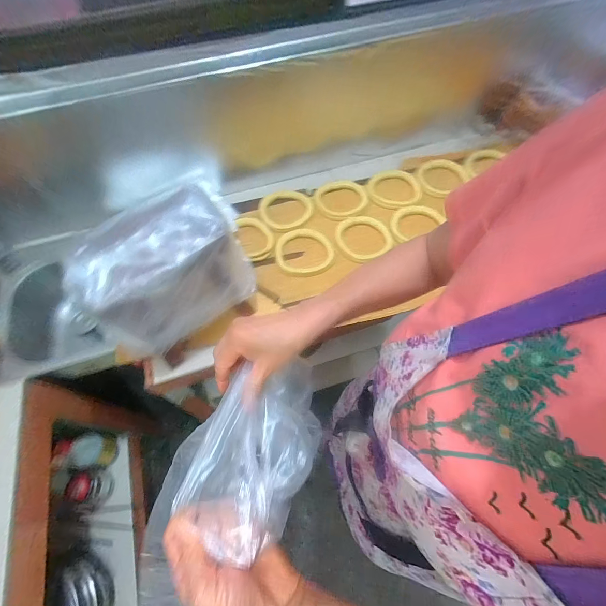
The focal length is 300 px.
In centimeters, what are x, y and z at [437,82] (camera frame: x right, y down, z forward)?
(42.9, -70.7, 102.1)

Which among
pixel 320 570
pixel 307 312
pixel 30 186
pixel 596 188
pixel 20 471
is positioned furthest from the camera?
pixel 320 570

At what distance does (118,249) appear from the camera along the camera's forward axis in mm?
490

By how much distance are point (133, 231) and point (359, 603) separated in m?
1.271

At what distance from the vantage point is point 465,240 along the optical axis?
312 mm

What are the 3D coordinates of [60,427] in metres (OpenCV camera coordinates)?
(-0.622, 0.320, 0.744)

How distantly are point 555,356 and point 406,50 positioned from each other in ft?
3.199

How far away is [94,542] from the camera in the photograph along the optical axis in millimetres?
822

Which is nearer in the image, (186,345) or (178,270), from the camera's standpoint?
(178,270)

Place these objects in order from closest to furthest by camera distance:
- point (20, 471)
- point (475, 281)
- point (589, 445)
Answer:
point (589, 445), point (475, 281), point (20, 471)

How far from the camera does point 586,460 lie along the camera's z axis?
0.160 meters

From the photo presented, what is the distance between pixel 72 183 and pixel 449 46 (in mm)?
1087

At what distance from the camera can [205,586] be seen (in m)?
0.208

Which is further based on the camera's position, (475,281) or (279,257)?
(279,257)

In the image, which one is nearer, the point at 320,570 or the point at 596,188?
the point at 596,188

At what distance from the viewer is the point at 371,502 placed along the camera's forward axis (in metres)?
0.400

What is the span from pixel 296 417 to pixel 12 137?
2.828 ft

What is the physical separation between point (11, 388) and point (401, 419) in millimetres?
802

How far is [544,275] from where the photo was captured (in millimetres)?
200

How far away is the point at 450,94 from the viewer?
3.588ft

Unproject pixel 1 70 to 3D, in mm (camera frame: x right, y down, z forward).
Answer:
(-605, -463, 601)

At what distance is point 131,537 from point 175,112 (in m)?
1.173

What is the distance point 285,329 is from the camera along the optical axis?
334mm
